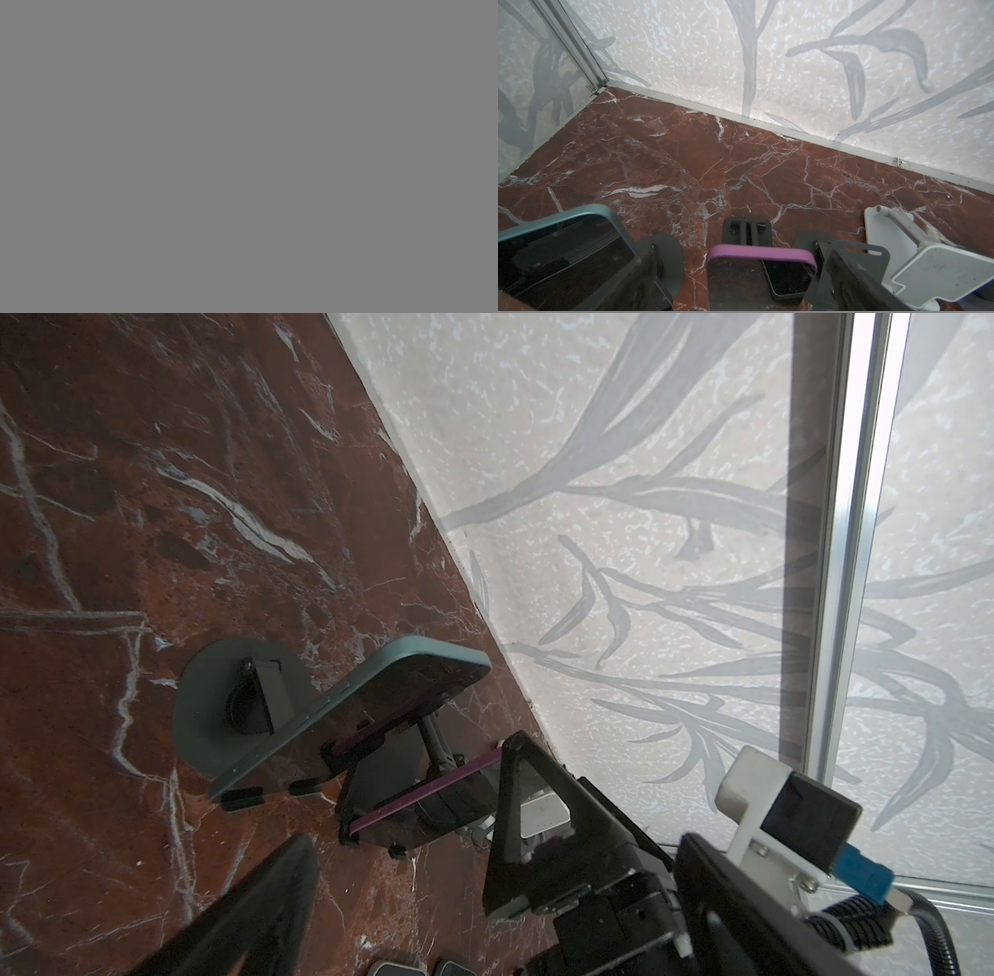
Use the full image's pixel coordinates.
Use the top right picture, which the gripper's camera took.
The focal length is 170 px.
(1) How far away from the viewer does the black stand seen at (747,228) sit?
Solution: 22.5 cm
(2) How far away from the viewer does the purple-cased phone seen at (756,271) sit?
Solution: 11.1 cm
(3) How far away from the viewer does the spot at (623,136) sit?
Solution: 33.9 cm
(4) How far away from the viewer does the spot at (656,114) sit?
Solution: 37.1 cm
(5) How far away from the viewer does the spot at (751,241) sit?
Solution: 20.4 cm
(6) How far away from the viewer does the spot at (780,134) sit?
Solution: 35.4 cm
